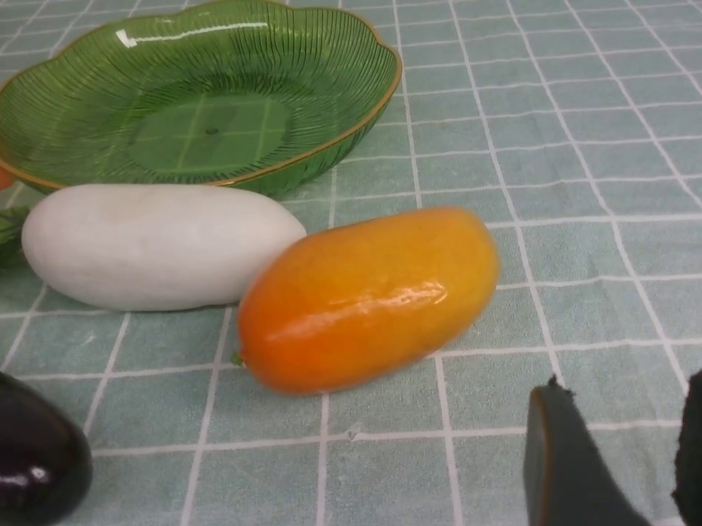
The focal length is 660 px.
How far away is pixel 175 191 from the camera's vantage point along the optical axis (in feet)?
0.972

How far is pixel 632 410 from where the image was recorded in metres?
0.257

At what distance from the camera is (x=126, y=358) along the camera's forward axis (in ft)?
0.978

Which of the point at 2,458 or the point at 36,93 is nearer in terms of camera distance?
the point at 2,458

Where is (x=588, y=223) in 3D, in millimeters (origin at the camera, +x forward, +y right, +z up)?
(343, 123, 21)

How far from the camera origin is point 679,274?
1.017 feet

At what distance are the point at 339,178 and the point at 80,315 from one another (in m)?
0.160

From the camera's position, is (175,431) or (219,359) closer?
(175,431)

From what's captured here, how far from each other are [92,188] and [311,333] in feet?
0.440

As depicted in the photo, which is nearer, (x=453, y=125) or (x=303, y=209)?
(x=303, y=209)

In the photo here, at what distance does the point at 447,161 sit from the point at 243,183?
0.129m

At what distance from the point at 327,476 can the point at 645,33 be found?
1.430 feet

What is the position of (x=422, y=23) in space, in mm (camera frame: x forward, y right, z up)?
(560, 60, 201)

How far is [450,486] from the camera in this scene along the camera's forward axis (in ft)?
0.780

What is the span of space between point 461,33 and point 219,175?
0.843ft

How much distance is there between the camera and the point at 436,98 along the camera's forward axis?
18.10 inches

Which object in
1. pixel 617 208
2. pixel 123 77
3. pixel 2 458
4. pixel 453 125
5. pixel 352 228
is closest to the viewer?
pixel 2 458

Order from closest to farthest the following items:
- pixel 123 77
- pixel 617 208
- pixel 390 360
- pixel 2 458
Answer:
1. pixel 2 458
2. pixel 390 360
3. pixel 617 208
4. pixel 123 77

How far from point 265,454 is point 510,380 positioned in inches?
4.06

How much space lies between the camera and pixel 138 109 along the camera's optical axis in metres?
0.468

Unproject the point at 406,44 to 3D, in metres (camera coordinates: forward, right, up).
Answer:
(0.531, 0.044, 0.174)

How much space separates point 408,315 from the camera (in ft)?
0.793

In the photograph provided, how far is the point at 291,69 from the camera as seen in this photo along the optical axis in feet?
1.579
